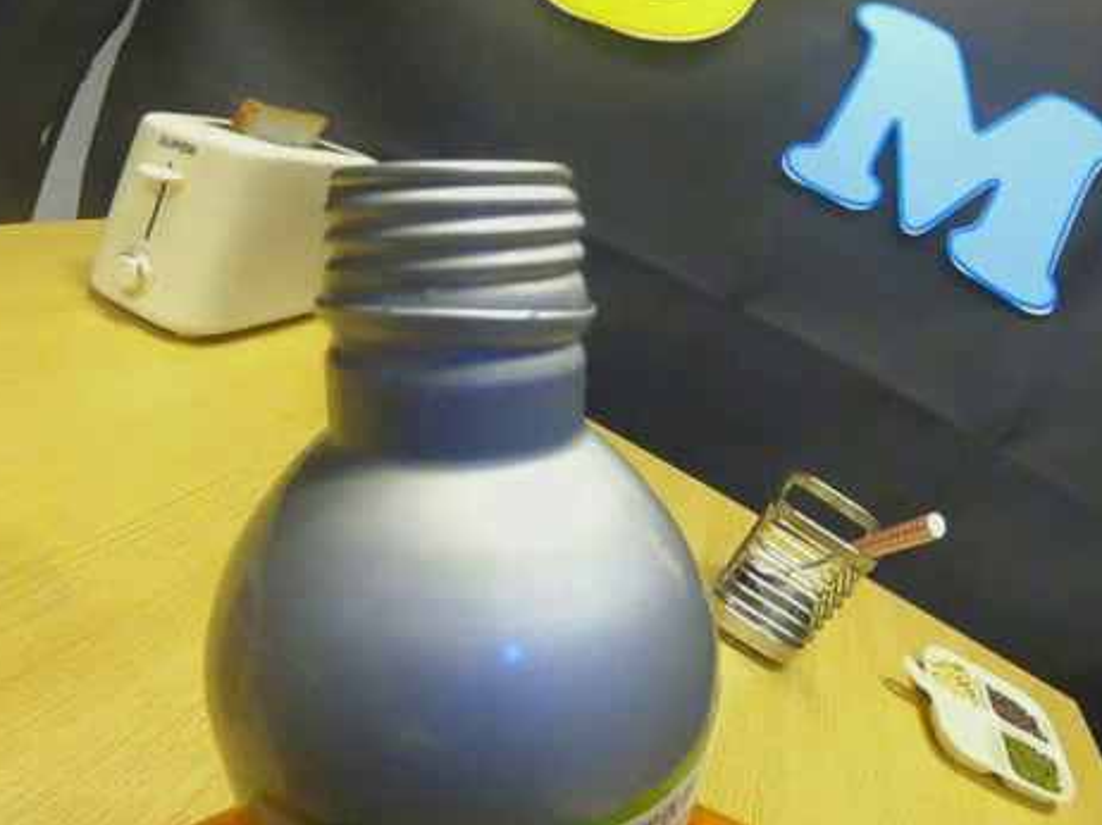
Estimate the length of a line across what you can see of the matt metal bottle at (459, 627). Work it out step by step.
True span ≈ 5.8 cm
Edges: (211, 627), (714, 627)
Span in pixels = 714 - 211 = 503 px
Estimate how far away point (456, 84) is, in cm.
77.4
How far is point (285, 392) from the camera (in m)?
0.54
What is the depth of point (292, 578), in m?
0.08
